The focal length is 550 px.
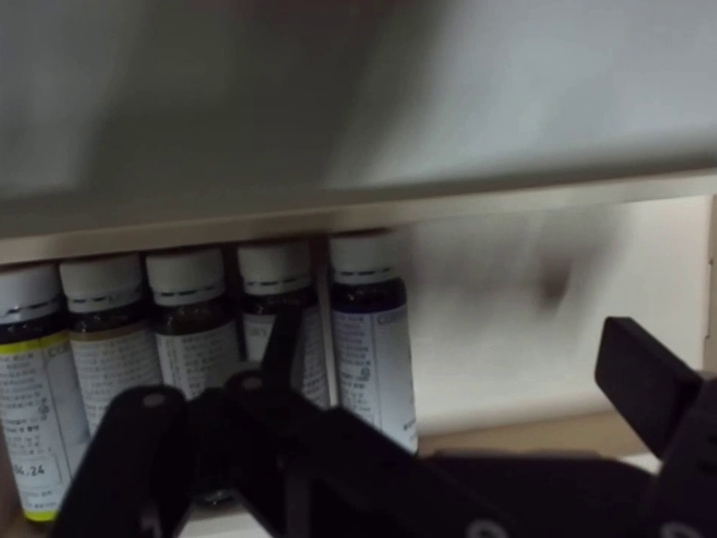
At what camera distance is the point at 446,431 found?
19.8cm

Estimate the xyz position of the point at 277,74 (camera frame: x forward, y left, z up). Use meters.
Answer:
(0.168, 0.025, 0.060)

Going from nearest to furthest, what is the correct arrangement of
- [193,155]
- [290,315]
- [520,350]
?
[290,315], [193,155], [520,350]

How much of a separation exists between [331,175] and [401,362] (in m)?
0.06

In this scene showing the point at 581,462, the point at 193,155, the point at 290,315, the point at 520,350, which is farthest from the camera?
the point at 520,350

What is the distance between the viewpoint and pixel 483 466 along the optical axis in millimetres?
94

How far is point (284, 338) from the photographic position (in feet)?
0.45

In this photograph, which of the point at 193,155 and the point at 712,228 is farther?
the point at 712,228

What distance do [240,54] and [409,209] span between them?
6.9 centimetres

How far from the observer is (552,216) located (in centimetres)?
18.7

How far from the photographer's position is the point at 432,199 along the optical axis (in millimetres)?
161

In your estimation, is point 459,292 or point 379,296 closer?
point 379,296

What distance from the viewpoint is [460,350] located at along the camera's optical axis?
19.2 centimetres

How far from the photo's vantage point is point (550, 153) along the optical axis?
0.18m

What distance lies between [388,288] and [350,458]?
3.25 inches

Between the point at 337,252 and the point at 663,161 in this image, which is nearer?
the point at 337,252

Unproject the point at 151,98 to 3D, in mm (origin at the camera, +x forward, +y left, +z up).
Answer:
(164, 62, 51)

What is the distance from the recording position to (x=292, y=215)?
0.16 metres

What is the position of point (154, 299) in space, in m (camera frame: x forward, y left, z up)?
(0.160, 0.060, -0.009)

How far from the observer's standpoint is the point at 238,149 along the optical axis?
17.0cm

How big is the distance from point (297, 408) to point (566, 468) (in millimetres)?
50

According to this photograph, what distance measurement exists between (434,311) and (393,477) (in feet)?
0.36

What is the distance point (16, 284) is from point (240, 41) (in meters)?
0.10
